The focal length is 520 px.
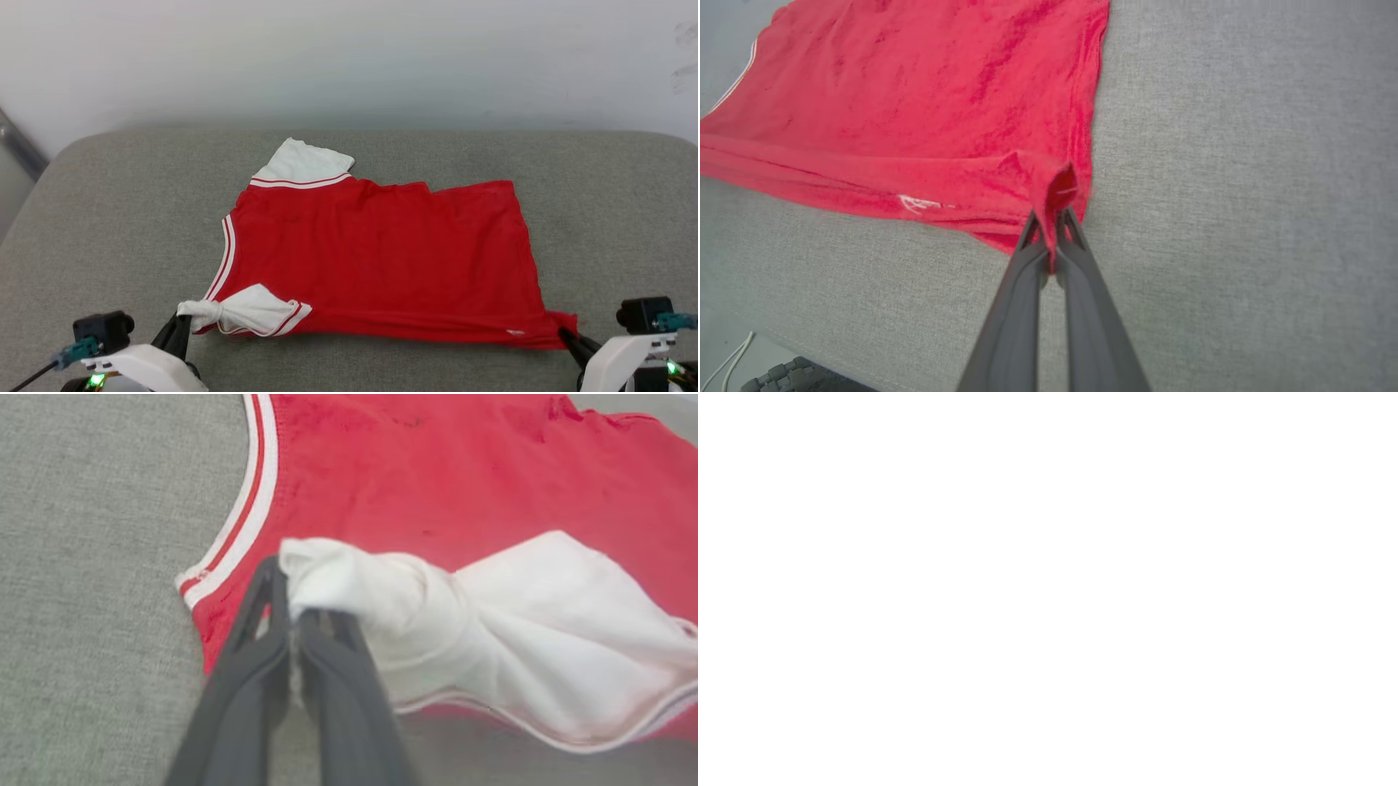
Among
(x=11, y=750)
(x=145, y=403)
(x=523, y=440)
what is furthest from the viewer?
(x=523, y=440)

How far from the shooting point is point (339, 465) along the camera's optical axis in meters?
0.27

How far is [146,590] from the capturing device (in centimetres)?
20.6

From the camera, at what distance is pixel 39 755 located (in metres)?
0.17

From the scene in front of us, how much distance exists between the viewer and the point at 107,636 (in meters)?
0.19

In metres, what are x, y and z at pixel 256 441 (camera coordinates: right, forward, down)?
(-0.048, 0.262, -0.078)

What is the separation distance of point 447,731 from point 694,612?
0.17 m

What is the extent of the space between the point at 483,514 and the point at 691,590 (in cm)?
13.2

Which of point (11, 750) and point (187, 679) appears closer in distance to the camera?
point (11, 750)

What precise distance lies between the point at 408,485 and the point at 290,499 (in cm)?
6.7

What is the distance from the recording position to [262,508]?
0.24 metres

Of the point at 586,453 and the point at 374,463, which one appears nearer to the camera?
the point at 374,463

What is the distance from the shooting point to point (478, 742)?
0.736 feet

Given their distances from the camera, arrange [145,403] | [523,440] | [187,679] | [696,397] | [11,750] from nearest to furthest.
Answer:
1. [11,750]
2. [187,679]
3. [145,403]
4. [523,440]
5. [696,397]

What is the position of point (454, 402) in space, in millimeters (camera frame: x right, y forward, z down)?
(69, 331, -123)

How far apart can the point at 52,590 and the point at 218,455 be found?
0.339 ft

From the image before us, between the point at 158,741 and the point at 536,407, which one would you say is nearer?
the point at 158,741

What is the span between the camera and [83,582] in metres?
0.20

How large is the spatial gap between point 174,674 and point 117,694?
21 mm

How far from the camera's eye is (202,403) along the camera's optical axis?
0.887 ft

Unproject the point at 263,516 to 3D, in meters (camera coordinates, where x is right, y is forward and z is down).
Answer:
(-0.040, 0.237, -0.035)

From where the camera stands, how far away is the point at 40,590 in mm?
193

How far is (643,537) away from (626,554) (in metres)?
0.03
